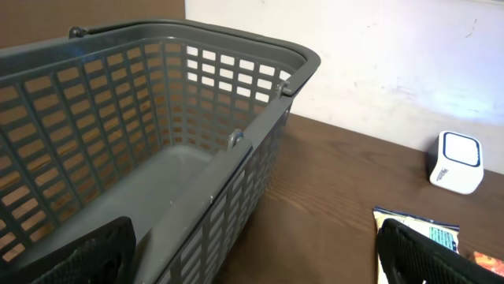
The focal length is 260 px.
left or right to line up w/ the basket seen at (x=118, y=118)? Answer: Going by the photo, left.
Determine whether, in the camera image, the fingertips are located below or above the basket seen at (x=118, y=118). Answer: The fingertips appear below the basket seen at (x=118, y=118) in the camera image.
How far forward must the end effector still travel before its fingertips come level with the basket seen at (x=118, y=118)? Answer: I'd say 31.8 cm.
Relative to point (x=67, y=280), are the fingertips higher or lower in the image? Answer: In the image, the fingertips appear higher than point (x=67, y=280).
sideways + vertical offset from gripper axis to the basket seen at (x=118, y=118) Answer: It's 21.9 cm left and 7.7 cm down.
